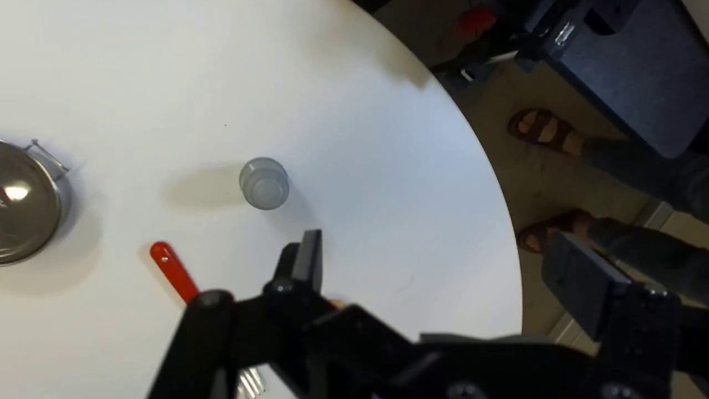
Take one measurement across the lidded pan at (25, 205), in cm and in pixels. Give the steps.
Real size ≈ 9.6 cm
Edge pixels: (35, 139), (35, 254)
Size in the image = 254 - 139 = 115 px
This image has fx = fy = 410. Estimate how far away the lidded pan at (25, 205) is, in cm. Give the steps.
Depth = focal length × real size / size in the image = 410 × 9.6 / 115 = 34.2 cm
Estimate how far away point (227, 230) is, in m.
0.40
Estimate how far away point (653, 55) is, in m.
0.35
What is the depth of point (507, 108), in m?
1.26
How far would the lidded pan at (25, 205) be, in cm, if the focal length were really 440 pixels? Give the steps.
Depth = focal length × real size / size in the image = 440 × 9.6 / 115 = 36.7 cm
